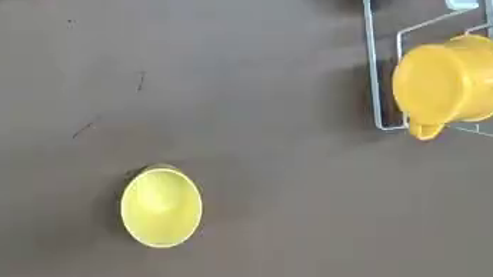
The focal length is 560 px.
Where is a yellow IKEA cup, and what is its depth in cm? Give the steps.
Position in the image: (453, 80)
Opposite edges: (440, 45), (467, 120)
Size in the image = √((467 - 440)² + (120 - 45)²) = 80 px
Physical size ≈ 6.5 cm
Distance from the camera = focal length · physical size / size in the image = 560 · 6.5 / 80 = 45.5 cm
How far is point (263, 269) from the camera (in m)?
0.610
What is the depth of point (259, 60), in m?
0.583
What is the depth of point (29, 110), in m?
0.586
